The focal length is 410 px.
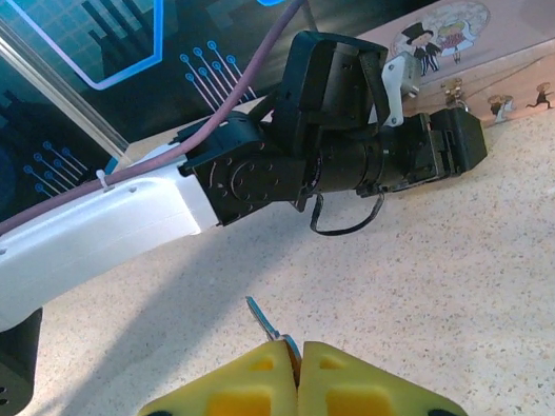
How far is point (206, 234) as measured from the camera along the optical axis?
0.630m

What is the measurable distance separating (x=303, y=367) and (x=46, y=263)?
0.256m

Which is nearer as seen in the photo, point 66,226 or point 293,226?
point 66,226

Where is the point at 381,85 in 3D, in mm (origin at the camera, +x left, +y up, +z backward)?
(-78, 91, -305)

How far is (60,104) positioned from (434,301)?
0.934m

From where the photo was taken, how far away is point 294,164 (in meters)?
0.299

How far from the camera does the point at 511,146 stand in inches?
17.24

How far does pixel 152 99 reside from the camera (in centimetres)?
93.7

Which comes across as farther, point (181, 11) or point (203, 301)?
point (181, 11)

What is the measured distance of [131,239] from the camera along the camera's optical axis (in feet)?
0.957

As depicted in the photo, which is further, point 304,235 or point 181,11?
point 181,11

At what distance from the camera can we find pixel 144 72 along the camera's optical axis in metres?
0.884

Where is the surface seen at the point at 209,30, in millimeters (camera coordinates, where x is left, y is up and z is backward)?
(126, 329, -767)

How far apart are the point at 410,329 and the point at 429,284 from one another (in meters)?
0.047

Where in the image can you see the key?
(268, 324)

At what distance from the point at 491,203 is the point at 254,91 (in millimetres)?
563

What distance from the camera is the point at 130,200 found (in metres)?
0.277

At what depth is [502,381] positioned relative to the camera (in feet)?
1.002
